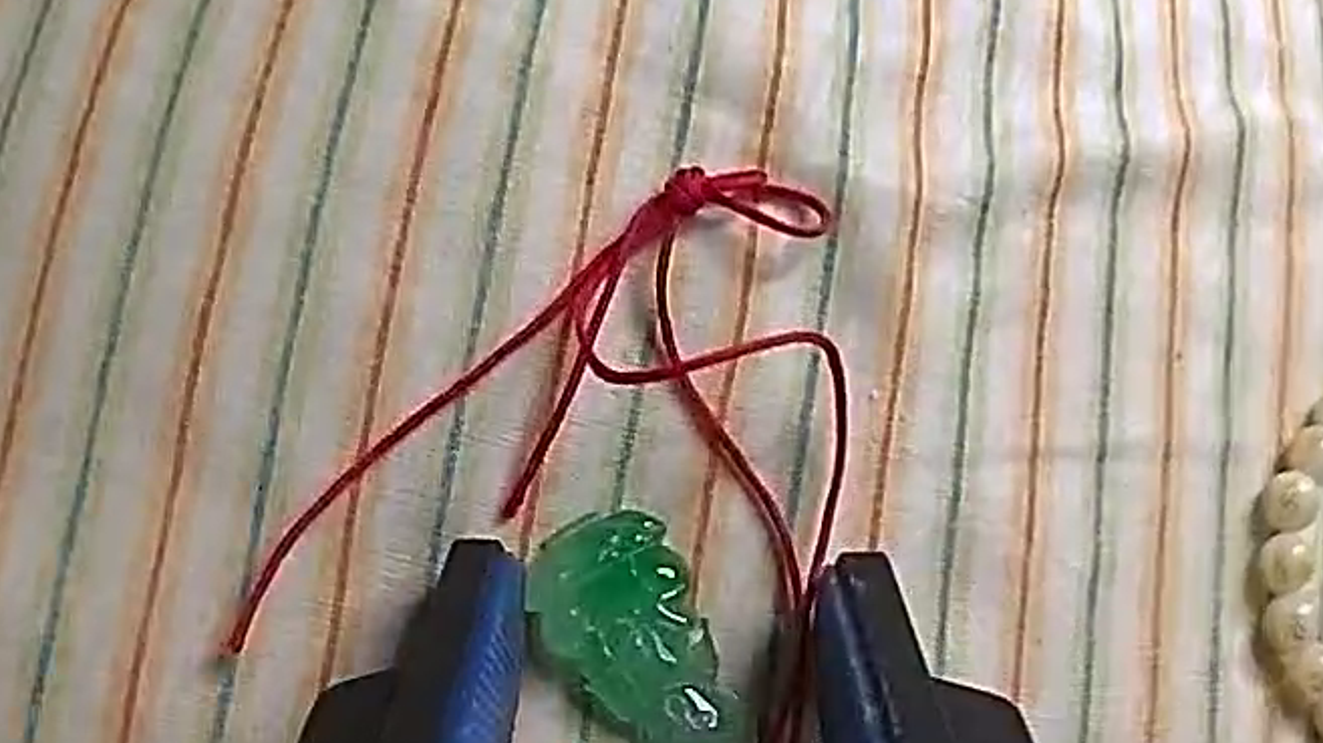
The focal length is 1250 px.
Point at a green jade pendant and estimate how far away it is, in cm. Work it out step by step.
Position in the image: (645, 643)
Edges: (564, 685), (707, 623)
Apparent size = √((707 − 564)² + (685 − 623)²) = 156 px
Actual size ≈ 1.5 cm
Depth = focal length × actual size ÷ apparent size = 1250 × 1.5 ÷ 156 = 12.0 cm
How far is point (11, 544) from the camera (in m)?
0.107
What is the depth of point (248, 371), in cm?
11.8
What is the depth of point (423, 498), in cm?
11.9
